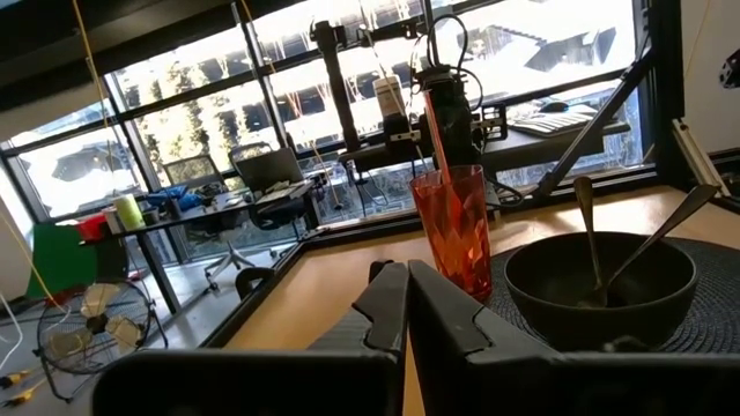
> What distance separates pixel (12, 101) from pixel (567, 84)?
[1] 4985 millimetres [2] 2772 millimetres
[1]
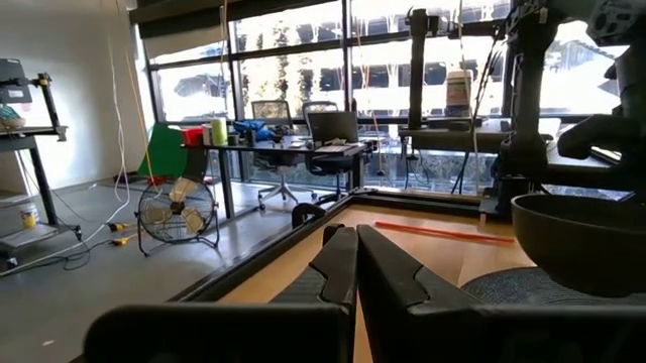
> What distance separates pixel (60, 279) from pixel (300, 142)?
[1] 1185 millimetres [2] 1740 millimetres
[2]
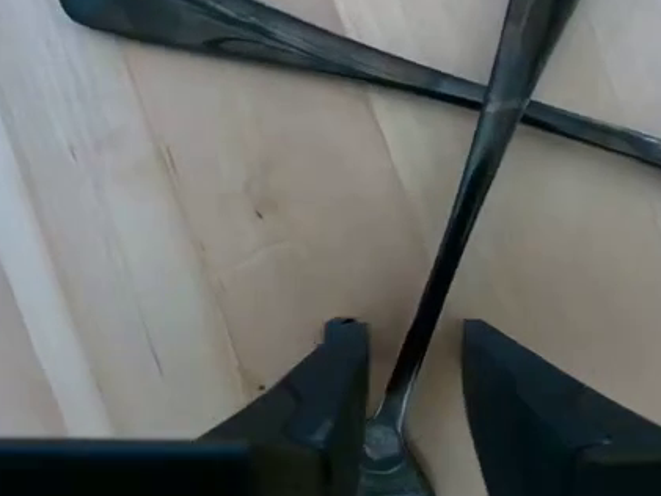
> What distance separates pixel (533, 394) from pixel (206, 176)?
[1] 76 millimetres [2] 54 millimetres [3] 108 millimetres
[1]
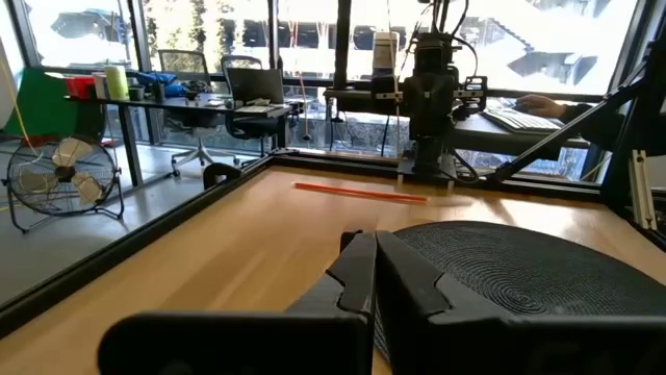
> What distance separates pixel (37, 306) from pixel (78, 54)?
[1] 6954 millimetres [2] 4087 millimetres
[2]
